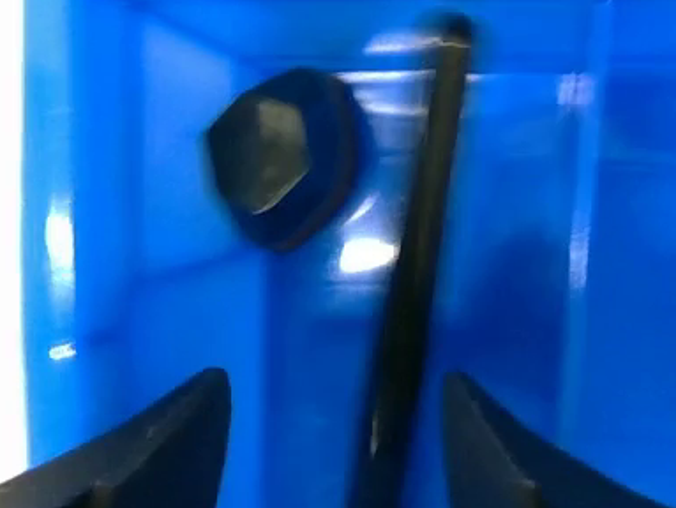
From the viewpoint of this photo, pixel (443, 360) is 7 inches away.
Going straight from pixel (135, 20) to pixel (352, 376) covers 4 inches.
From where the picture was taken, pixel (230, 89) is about 6 inches away.
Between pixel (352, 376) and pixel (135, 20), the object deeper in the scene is pixel (352, 376).
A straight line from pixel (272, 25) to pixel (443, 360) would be 4 inches long.
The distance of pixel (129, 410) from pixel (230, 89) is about 3 inches.
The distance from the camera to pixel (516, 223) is 7 inches.
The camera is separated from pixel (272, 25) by 6 inches.
